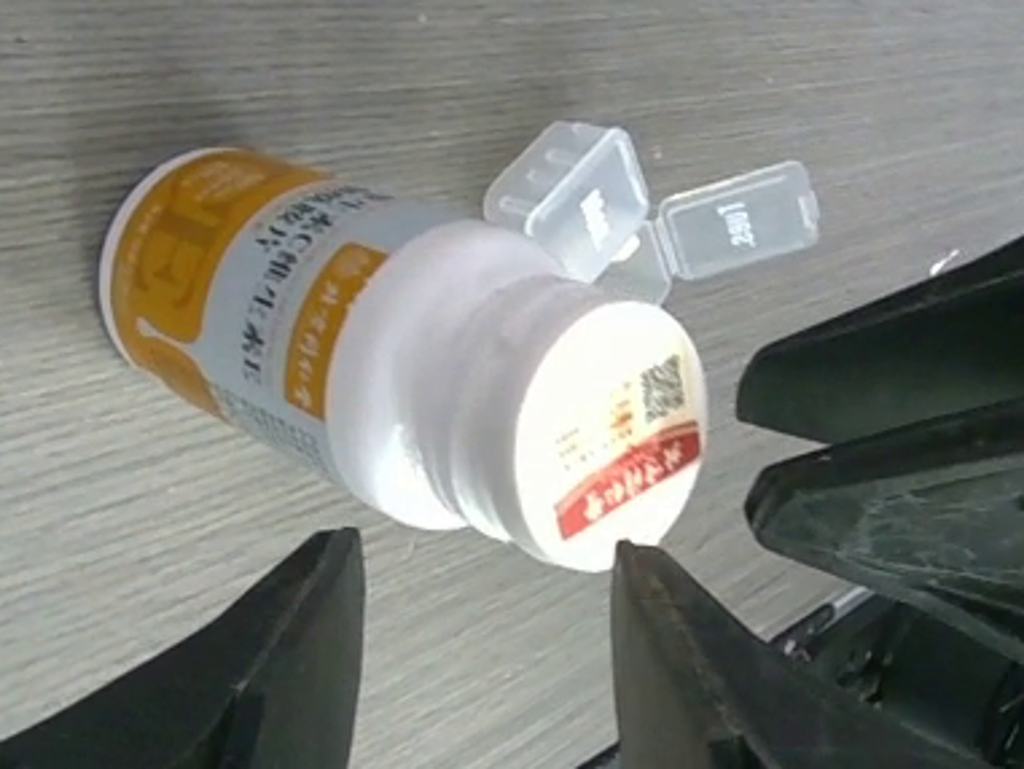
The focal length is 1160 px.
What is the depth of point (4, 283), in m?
0.21
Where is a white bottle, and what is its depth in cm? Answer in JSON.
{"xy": [356, 321], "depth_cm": 16.8}
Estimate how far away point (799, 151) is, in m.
0.39
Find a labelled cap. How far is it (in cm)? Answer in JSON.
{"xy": [735, 221], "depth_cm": 30.6}
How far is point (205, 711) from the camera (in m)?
0.09
